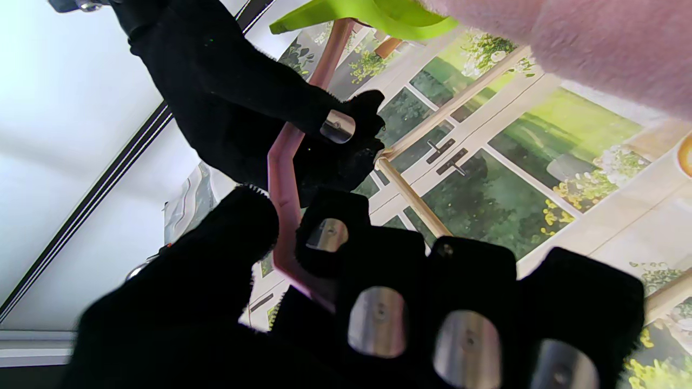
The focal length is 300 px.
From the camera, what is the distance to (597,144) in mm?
468

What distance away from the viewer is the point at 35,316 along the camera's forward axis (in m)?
0.975

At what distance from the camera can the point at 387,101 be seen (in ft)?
2.444

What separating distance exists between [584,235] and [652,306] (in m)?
0.188

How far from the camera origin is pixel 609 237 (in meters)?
0.402

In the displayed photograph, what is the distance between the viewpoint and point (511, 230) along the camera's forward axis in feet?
1.530

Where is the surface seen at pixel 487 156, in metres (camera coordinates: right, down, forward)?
(0.249, -0.073, 0.550)

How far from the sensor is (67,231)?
0.936 meters

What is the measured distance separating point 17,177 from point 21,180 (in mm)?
11

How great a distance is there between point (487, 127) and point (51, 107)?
108.7 cm

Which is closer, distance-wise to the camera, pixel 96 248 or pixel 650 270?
pixel 650 270

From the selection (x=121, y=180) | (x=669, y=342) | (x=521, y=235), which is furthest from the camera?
(x=121, y=180)

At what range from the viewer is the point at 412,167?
0.627 meters

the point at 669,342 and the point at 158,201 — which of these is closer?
the point at 669,342

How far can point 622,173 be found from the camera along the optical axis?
432 mm

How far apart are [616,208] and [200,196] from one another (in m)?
1.045

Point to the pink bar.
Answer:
(284,178)

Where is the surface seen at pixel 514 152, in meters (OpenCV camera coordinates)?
(0.287, -0.077, 0.528)
